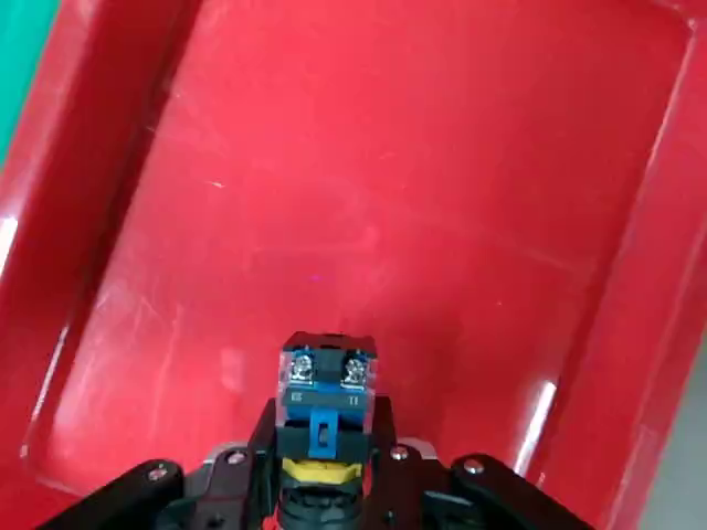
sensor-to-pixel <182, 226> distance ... 17.8 centimeters
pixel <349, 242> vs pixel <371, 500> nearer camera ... Pixel <371, 500>
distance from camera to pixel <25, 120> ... 14.7 centimeters
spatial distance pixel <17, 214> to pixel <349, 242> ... 12.1 centimeters
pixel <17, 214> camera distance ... 14.7 centimeters
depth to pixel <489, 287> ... 18.6 centimeters
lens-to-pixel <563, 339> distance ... 18.8 centimeters
